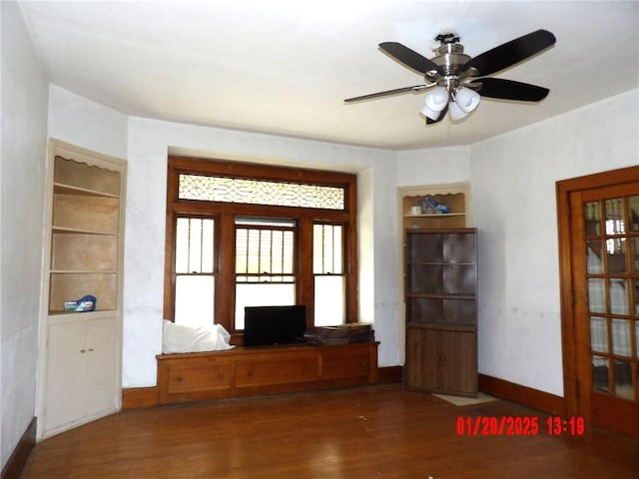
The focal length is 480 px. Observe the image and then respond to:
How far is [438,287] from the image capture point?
5602 mm

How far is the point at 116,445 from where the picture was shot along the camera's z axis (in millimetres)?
3643

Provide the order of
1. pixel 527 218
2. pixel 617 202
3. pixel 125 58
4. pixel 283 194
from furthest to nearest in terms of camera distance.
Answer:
pixel 283 194
pixel 527 218
pixel 617 202
pixel 125 58

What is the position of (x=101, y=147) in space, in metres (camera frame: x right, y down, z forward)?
(-2.02, -0.85, 4.41)

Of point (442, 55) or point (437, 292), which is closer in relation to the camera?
point (442, 55)

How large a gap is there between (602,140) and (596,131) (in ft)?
0.35

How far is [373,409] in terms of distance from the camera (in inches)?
183

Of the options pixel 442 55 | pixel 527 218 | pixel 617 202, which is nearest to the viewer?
pixel 442 55

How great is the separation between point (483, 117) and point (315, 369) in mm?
3184

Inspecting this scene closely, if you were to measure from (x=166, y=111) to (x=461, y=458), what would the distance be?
3924mm

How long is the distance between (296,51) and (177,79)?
1093 mm

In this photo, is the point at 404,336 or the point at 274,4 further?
the point at 404,336

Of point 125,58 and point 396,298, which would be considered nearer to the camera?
point 125,58

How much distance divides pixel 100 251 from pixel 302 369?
2.41m

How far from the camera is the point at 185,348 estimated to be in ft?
15.9

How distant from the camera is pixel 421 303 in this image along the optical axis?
5.64 meters

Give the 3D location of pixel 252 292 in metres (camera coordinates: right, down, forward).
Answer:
(-0.79, 0.63, 5.58)

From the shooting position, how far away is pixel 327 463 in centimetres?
334

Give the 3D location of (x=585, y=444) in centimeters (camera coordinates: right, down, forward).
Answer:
(210, 162, 377)

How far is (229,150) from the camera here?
5164mm

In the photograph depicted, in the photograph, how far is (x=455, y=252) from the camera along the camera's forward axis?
5469 millimetres

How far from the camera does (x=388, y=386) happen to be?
554cm

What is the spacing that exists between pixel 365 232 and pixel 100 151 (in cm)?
310
